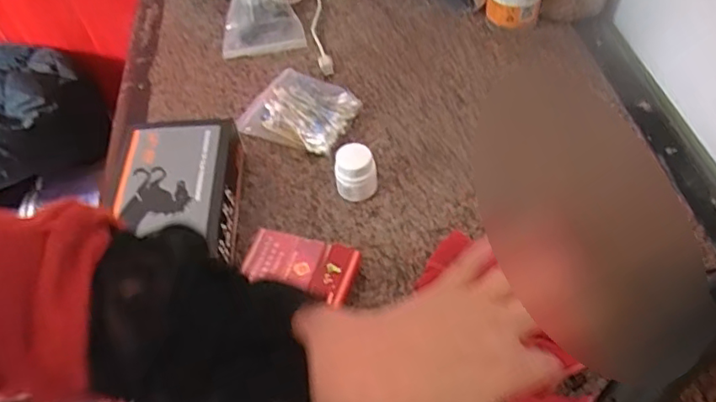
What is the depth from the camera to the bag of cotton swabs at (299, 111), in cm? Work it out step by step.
Edges: (255, 97), (346, 131)
Real size across the line of sight ~ 10.2 cm
Size in the image = sqrt((346 - 255)**2 + (131 - 97)**2) = 97 px
Focal length ~ 570 px
Depth = focal length * real size / size in the image = 570 * 10.2 / 97 = 59.9 cm
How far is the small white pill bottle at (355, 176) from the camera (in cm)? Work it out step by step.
Edges: (355, 142), (355, 202)
Real size across the line of sight ~ 5.5 cm
Size in the image = 202 - 142 = 60 px
Depth = focal length * real size / size in the image = 570 * 5.5 / 60 = 52.2 cm
